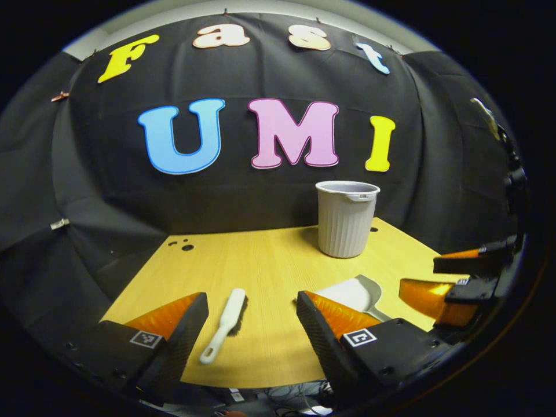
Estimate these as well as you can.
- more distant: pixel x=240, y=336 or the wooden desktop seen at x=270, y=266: the wooden desktop seen at x=270, y=266
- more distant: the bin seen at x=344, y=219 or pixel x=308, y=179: pixel x=308, y=179
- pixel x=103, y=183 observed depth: 58.5 cm
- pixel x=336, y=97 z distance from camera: 67.4 cm
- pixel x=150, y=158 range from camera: 61.9 cm
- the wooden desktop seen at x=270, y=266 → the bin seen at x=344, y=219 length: 30.1 cm
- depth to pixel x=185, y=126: 60.9 cm
